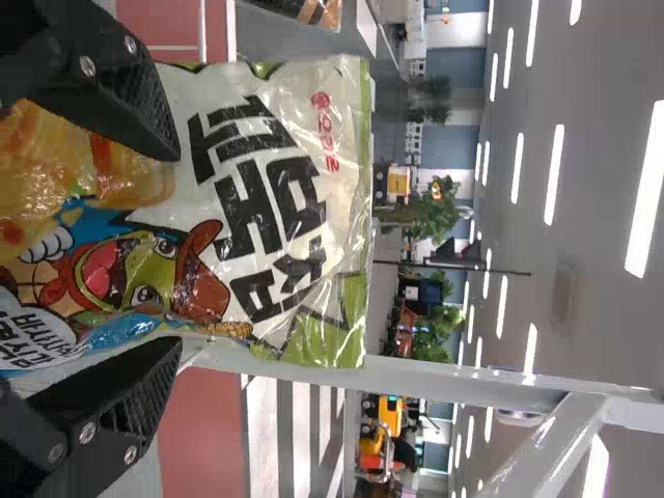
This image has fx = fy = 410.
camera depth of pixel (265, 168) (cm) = 19.1
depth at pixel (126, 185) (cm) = 18.3
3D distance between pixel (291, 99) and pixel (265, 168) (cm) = 4.0
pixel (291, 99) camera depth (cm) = 20.3
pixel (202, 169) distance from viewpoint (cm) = 18.8
